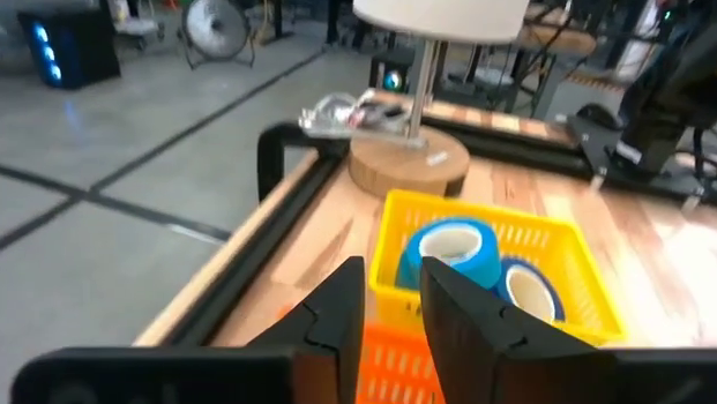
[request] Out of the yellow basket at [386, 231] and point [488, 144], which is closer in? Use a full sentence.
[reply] Of the yellow basket at [386, 231] and point [488, 144], the camera is closer to the yellow basket at [386, 231].
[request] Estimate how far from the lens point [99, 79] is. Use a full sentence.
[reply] The distance from the camera to point [99, 79] is 2.89 m.
